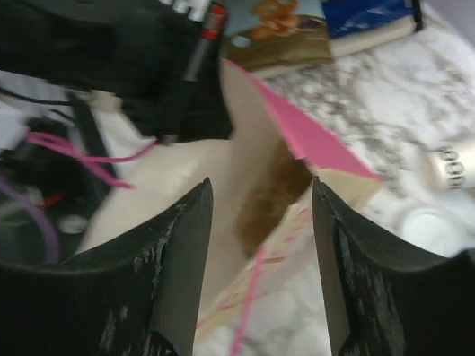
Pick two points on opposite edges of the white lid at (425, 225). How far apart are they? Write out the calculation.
Physical size ≈ 9.2 cm
Edge pixels: (404, 217), (464, 241)
Size in pixels = √((464 - 404)² + (241 - 217)²) = 65 px
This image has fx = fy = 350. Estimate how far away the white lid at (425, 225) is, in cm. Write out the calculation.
Depth = focal length · physical size / size in pixels = 350 · 9.2 / 65 = 49.5 cm
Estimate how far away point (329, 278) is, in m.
0.105
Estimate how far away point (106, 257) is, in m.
0.074
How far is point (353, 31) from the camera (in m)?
0.648
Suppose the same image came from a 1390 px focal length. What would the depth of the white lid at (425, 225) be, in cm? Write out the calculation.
Depth = focal length · physical size / size in pixels = 1390 · 9.2 / 65 = 196.7 cm
